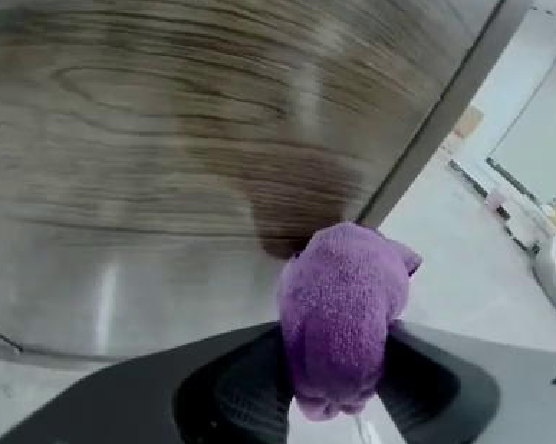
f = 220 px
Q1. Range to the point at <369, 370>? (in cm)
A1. 6.6 centimetres

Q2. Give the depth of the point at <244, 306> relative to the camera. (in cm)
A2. 17.3 centimetres

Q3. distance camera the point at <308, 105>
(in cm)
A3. 7.2 centimetres

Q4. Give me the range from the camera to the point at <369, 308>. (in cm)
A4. 7.1 centimetres

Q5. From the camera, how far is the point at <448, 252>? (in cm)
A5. 98.5 centimetres

